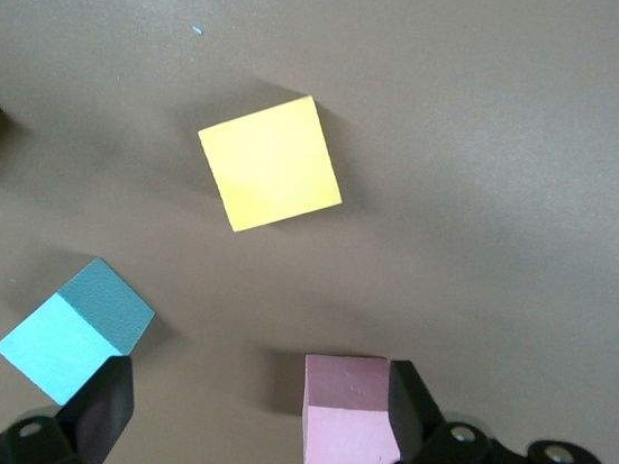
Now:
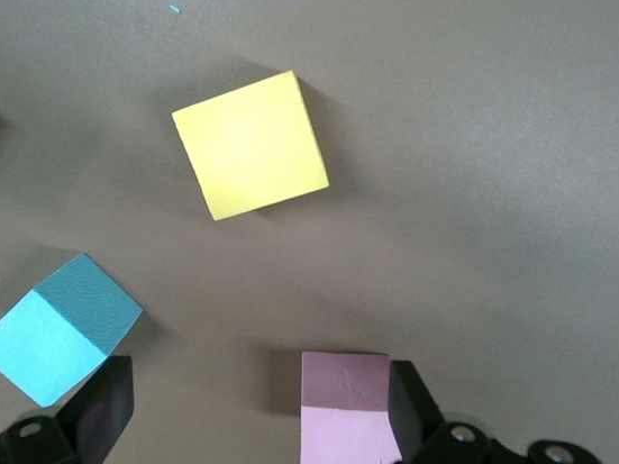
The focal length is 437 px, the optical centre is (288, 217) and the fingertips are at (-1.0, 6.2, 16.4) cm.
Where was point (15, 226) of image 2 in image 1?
[33, 230]
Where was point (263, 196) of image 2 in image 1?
[281, 210]
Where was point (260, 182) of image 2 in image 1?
[278, 198]
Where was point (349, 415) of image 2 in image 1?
[352, 414]
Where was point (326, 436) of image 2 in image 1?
[330, 434]
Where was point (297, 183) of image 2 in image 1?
[312, 199]
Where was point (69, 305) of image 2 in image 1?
[89, 307]
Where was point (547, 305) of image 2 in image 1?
[536, 313]
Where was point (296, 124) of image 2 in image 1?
[313, 145]
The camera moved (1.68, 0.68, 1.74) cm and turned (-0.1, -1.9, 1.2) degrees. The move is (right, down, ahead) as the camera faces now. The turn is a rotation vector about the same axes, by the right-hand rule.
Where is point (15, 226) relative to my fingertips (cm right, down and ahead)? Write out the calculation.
In image 1: (33, 230)
Lens distortion: small
Without the rotation = (33, 230) rotated by (0.1, 1.9, -1.2) degrees = (52, 234)
Disparity in x = 52 - 15 = 37 px
Pixels from centre = 52 - 288 = -236 px
Depth = (focal length * move right - pixels from centre * move ahead) / disparity = (437 * 1.68 - (-236) * 1.74) / 37 = (734.16 - (-410.64)) / 37 = 1144.8 / 37 = 30.9 cm
Right of the camera: about -19.6 cm
Down from the camera: about 0.7 cm
Offset = (right, down, depth) - fingertips = (-19.6, 0.7, 30.9) - (-1.0, 6.2, 16.4) = (-18.6, -5.5, 14.5) cm
Between the fingers? no
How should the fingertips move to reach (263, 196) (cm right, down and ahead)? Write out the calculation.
In image 1: (281, 210)
Lens distortion: small
Without the rotation = (281, 210) rotated by (0.1, 1.9, -1.2) degrees = (295, 209)
Disparity in x = 295 - 263 = 32 px
Pixels from centre = 295 - 288 = 7 px
Depth = (focal length * move right - pixels from centre * move ahead) / disparity = (437 * 1.68 - 7 * 1.74) / 32 = (734.16 - 12.18) / 32 = 721.98 / 32 = 22.6 cm
Right of the camera = (x - centre x) * depth / focal length = (263 - 288) * 22.6 / 437 = -1.3 cm
Down from the camera = (y - centre y) * depth / focal length = (196 - 217) * 22.6 / 437 = -1.1 cm
Offset = (right, down, depth) - fingertips = (-1.3, -1.1, 22.6) - (-1.0, 6.2, 16.4) = (-0.3, -7.3, 6.2) cm
Between the fingers? no
